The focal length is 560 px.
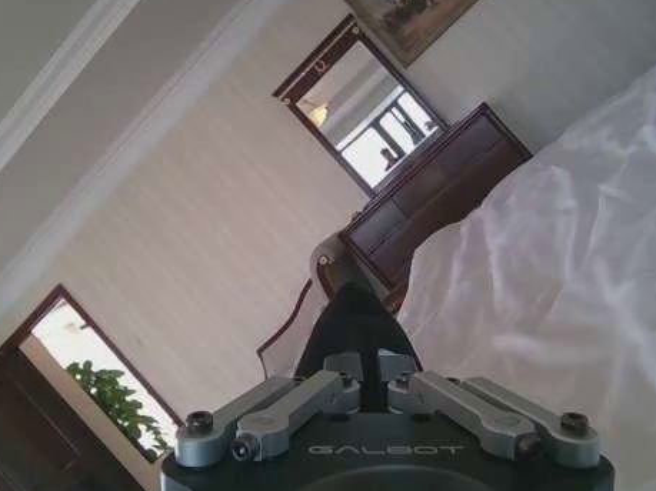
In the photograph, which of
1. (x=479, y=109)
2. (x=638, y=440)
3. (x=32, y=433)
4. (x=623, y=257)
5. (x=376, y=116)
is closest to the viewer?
(x=638, y=440)

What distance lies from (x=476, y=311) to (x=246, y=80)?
3237 millimetres

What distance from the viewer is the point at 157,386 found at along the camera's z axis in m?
4.223

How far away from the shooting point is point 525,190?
1.269 meters

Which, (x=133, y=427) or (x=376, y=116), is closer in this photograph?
(x=376, y=116)

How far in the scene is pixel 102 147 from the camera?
382.3 cm

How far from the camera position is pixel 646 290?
0.460 meters

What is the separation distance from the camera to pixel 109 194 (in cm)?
405.9

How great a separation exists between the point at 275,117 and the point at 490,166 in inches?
57.85

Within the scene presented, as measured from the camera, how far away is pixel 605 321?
0.486m

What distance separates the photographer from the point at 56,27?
276.3cm

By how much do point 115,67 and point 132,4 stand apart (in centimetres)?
50.0

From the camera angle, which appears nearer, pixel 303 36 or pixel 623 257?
pixel 623 257

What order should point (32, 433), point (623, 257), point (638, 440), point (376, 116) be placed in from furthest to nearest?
1. point (32, 433)
2. point (376, 116)
3. point (623, 257)
4. point (638, 440)

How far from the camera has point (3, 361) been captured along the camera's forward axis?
4.351 meters

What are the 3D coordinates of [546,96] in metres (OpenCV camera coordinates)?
(1.334, -0.912, 3.362)

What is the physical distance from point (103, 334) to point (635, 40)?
161.58 inches

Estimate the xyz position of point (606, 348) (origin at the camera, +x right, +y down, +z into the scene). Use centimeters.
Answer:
(22.7, 8.4, 45.0)

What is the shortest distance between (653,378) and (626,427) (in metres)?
0.044

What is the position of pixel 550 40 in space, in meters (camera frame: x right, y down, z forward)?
(1.340, -1.234, 3.302)

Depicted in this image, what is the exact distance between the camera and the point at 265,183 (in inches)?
150.10

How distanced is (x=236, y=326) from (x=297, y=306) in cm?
50.5

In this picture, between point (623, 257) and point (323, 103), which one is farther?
point (323, 103)
